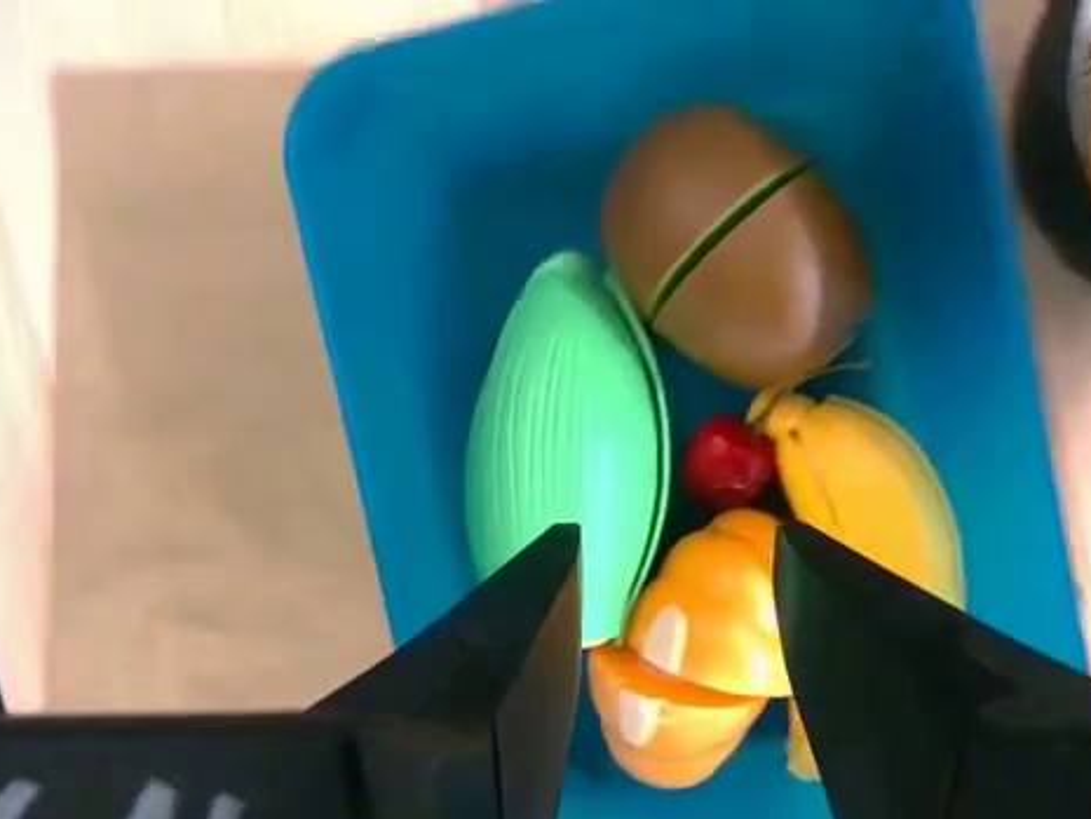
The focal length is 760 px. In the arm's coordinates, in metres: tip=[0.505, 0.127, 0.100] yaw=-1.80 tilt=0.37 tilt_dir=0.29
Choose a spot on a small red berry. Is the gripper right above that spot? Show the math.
Small red berry: pixel (723, 458)
Where the gripper would land: (720, 487)
Gap right in the image: about 0.001 m
Gap up in the image: about 0.006 m
Image right, in the arm's axes = (cos(yaw), sin(yaw)) = (cos(-1.80), sin(-1.80)) = (-0.227, -0.974)
Image up, in the arm's axes = (-sin(yaw), cos(yaw)) = (0.974, -0.227)
Move = gap right * image right + gap up * image up = 0.001 * (-0.227, -0.974) + 0.006 * (0.974, -0.227) = (0.006, -0.002) m
Goal = tip + move = (0.505, 0.127) + (0.006, -0.002) = (0.511, 0.125) m
Length of the move = sqrt(0.006^2 + (-0.002)^2) = 0.006 m
Lined up (within 0.02 m)? 0.006 < 0.02, so yes
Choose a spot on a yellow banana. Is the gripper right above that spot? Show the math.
Yellow banana: pixel (869, 479)
Where the gripper would land: (720, 487)
Gap right in the image: about 0.033 m
Gap up in the image: about 0.004 m
Image right, in the arm's axes = (cos(yaw), sin(yaw)) = (cos(-1.80), sin(-1.80)) = (-0.227, -0.974)
Image up, in the arm's axes = (-sin(yaw), cos(yaw)) = (0.974, -0.227)
Move = gap right * image right + gap up * image up = 0.033 * (-0.227, -0.974) + 0.004 * (0.974, -0.227) = (-0.004, -0.033) m
Goal = tip + move = (0.505, 0.127) + (-0.004, -0.033) = (0.501, 0.094) m
Length of the move = sqrt((-0.004)^2 + (-0.033)^2) = 0.033 m
Lined up (within 0.02 m)? 0.033 >= 0.02, so no
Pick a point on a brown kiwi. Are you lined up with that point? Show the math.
Brown kiwi: pixel (740, 235)
Where the gripper would land: (720, 487)
Gap right in the image: about 0.005 m
Gap up in the image: about 0.054 m
Image right, in the arm's axes = (cos(yaw), sin(yaw)) = (cos(-1.80), sin(-1.80)) = (-0.227, -0.974)
Image up, in the arm's axes = (-sin(yaw), cos(yaw)) = (0.974, -0.227)
Move = gap right * image right + gap up * image up = 0.005 * (-0.227, -0.974) + 0.054 * (0.974, -0.227) = (0.051, -0.017) m
Goal = tip + move = (0.505, 0.127) + (0.051, -0.017) = (0.556, 0.110) m
Length of the move = sqrt(0.051^2 + (-0.017)^2) = 0.054 m
Lined up (within 0.02 m)? 0.054 >= 0.02, so no
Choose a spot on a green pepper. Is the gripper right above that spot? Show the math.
Green pepper: pixel (564, 449)
Where the gripper would land: (720, 487)
Gap right in the image: about -0.032 m
Gap up in the image: about 0.010 m
Image right, in the arm's axes = (cos(yaw), sin(yaw)) = (cos(-1.80), sin(-1.80)) = (-0.227, -0.974)
Image up, in the arm's axes = (-sin(yaw), cos(yaw)) = (0.974, -0.227)
Move = gap right * image right + gap up * image up = -0.032 * (-0.227, -0.974) + 0.010 * (0.974, -0.227) = (0.017, 0.029) m
Goal = tip + move = (0.505, 0.127) + (0.017, 0.029) = (0.522, 0.156) m
Length of the move = sqrt(0.017^2 + 0.029^2) = 0.034 m
Lined up (within 0.02 m)? 0.034 >= 0.02, so no
